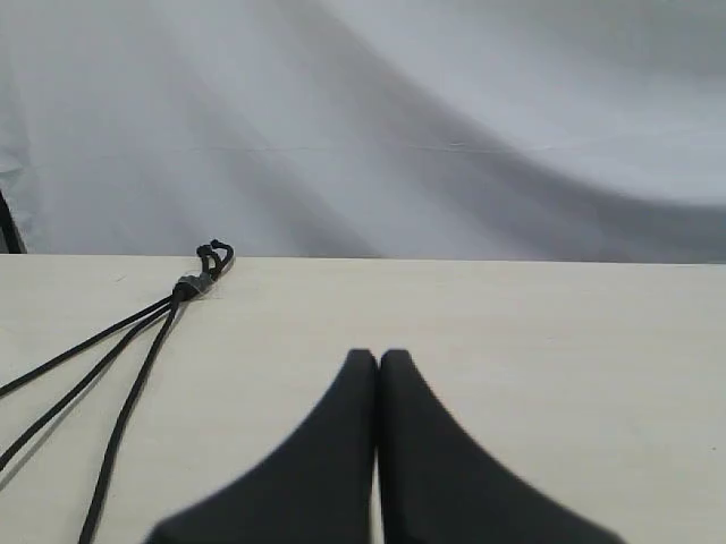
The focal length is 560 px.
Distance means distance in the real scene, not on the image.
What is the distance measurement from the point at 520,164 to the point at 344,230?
0.326 meters

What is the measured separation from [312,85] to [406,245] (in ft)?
1.059

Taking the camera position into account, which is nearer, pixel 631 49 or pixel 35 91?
pixel 631 49

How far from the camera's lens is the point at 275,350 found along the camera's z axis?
52.4 centimetres

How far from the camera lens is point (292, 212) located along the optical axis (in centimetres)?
102.7

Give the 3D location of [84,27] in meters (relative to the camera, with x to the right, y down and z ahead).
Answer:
(-0.466, -0.370, 0.949)

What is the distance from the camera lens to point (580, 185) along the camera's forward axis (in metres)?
0.926

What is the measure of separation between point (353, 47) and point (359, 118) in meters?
0.113

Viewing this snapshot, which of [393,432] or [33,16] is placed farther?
[33,16]

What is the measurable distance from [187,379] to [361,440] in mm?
449

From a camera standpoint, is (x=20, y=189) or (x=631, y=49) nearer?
(x=631, y=49)

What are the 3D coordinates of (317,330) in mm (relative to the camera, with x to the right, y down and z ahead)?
(-45, 82, 555)

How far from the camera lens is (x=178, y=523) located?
0.057 meters

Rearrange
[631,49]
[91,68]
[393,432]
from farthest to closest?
[91,68] → [631,49] → [393,432]

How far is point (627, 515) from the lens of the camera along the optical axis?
34.4cm

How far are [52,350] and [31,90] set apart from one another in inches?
26.51

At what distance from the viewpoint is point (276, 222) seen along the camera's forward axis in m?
1.040

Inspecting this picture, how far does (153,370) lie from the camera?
0.511m

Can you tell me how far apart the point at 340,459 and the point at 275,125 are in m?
0.941

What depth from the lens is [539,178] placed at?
36.73 inches

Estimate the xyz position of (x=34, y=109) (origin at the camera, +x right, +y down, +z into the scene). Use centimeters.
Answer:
(-59.9, -25.4, 103.4)

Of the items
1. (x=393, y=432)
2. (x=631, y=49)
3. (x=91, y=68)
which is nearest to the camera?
(x=393, y=432)

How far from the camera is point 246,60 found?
936mm
